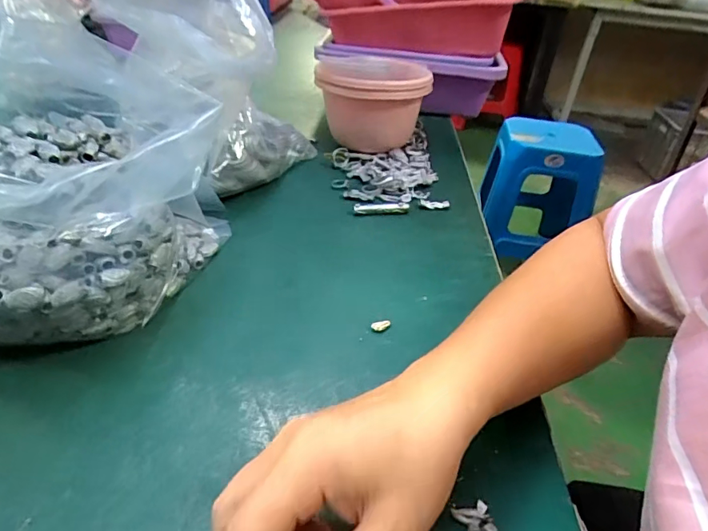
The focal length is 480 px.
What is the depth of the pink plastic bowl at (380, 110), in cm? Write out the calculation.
Endpoints: (314, 82), (433, 82)
Physical size ≈ 15.8 cm
Size in pixels = 433 − 314 = 119 px
Distance = focal length × physical size / size in pixels = 480 × 15.8 / 119 = 63.7 cm
